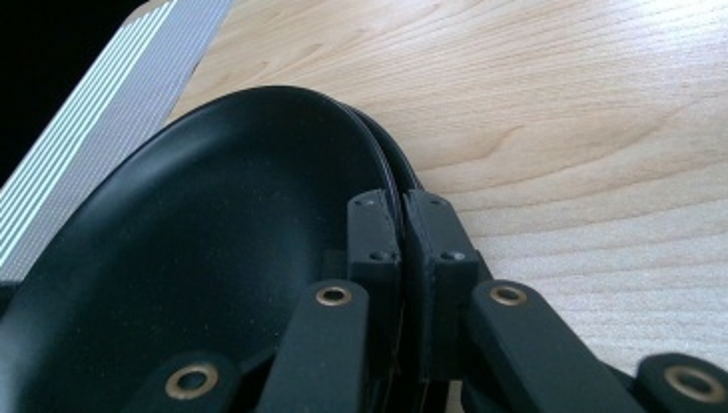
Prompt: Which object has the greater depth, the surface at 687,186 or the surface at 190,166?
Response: the surface at 190,166

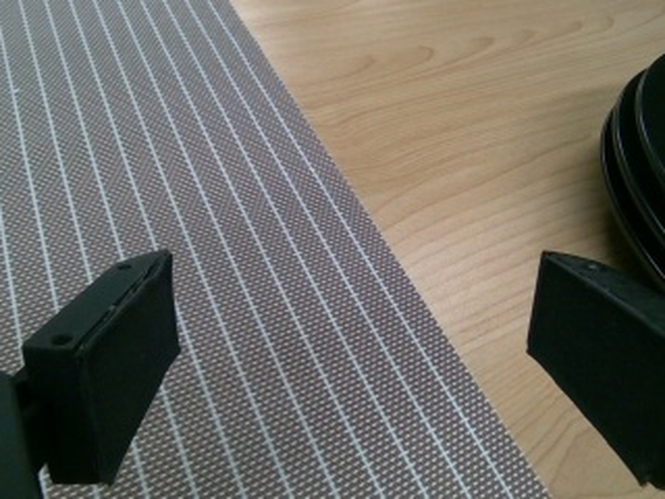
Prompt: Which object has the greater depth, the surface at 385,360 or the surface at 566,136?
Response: the surface at 566,136

